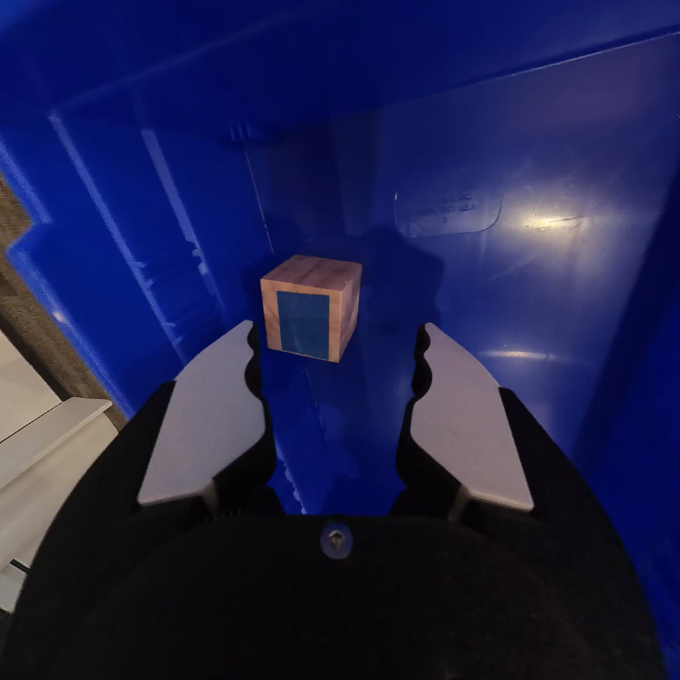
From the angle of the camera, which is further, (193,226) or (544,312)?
(544,312)

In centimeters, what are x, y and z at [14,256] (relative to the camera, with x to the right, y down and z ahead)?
(-8.2, -2.1, 7.2)

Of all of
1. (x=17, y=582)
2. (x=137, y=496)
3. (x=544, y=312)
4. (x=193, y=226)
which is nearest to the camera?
(x=137, y=496)

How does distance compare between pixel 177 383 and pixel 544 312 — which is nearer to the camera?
pixel 177 383

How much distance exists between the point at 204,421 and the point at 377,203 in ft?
0.38

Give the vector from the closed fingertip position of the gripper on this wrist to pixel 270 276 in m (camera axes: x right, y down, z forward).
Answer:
(-0.031, -0.021, -0.014)

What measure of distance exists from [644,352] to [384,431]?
151 mm

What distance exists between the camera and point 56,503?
5.758 feet

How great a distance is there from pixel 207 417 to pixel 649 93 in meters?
0.17

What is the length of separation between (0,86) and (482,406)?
0.443 feet

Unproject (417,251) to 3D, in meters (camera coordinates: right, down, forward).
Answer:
(0.038, -0.044, 0.140)

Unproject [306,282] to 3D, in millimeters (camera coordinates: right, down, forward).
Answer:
(-15, -26, 126)

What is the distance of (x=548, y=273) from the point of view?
129 millimetres

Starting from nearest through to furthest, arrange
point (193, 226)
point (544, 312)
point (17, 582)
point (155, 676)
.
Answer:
point (155, 676), point (193, 226), point (544, 312), point (17, 582)

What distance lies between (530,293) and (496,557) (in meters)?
0.12

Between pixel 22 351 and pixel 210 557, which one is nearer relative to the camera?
pixel 210 557

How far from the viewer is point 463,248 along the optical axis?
0.13 meters

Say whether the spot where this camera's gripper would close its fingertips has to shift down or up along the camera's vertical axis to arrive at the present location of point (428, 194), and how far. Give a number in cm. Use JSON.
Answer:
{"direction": "up", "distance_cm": 5.6}

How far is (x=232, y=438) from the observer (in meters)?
0.07

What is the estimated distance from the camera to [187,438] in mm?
71

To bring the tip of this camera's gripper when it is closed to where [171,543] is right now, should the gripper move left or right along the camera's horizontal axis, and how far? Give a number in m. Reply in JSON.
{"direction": "left", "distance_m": 0.028}

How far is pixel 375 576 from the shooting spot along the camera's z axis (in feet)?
0.15

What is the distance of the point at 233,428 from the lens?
0.07 meters

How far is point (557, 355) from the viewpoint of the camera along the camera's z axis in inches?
5.81

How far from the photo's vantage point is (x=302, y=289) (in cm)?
12.4

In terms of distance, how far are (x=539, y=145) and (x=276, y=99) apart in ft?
0.32

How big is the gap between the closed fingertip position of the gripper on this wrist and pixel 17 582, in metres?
2.71
